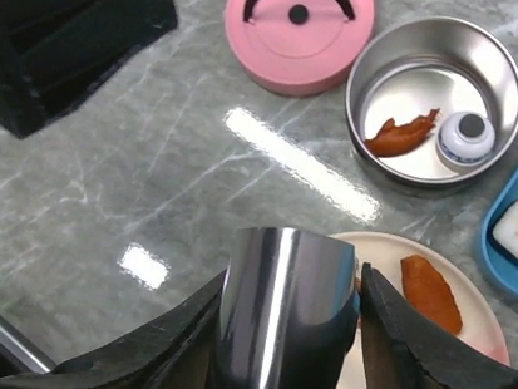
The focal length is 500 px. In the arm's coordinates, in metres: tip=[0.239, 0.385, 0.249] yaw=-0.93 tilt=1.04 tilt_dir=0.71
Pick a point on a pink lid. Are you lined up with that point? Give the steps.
Pink lid: at (300, 6)
Where the gripper would land if lowered vertically: (301, 277)
Offset right in the image ≈ -0.037 m
Offset up in the image ≈ 0.225 m
Image right, in the arm's axes = (cos(yaw), sin(yaw)) = (cos(-0.93), sin(-0.93)) = (0.598, -0.802)
Image up, in the arm's axes = (-sin(yaw), cos(yaw)) = (0.802, 0.598)
Move = offset right × image right + offset up × image up = -0.037 × (0.598, -0.802) + 0.225 × (0.802, 0.598) = (0.158, 0.164) m
New position = tip + move = (0.239, 0.385) + (0.158, 0.164) = (0.397, 0.549) m
Distance to move = √(0.158² + 0.164²) = 0.228 m
Lined up (within 0.02 m)? 0.228 ≥ 0.02, so no
